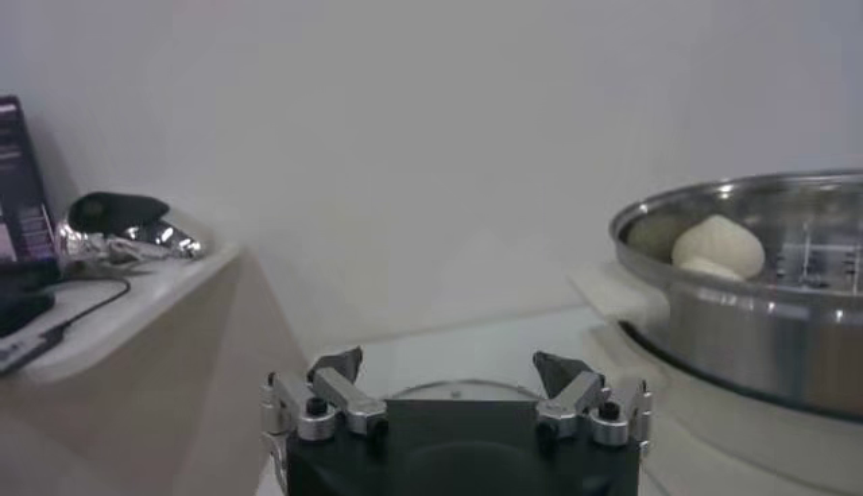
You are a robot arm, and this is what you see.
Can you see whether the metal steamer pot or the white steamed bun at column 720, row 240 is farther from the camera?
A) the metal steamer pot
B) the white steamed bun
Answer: B) the white steamed bun
